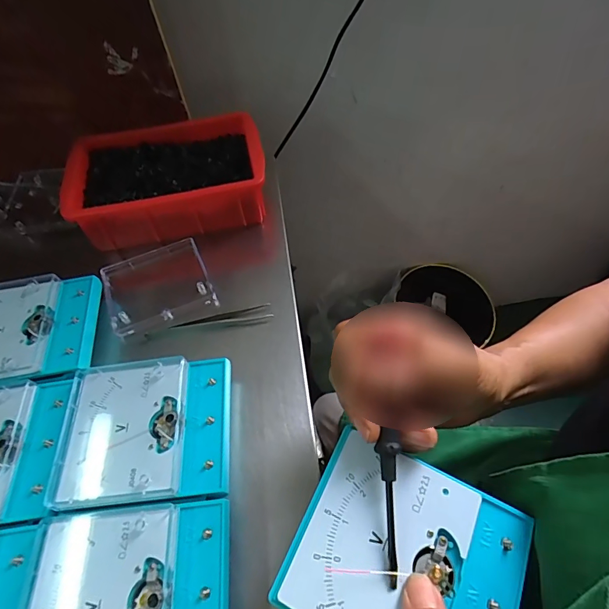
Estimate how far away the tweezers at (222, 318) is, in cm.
37.1
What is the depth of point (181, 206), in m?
0.41
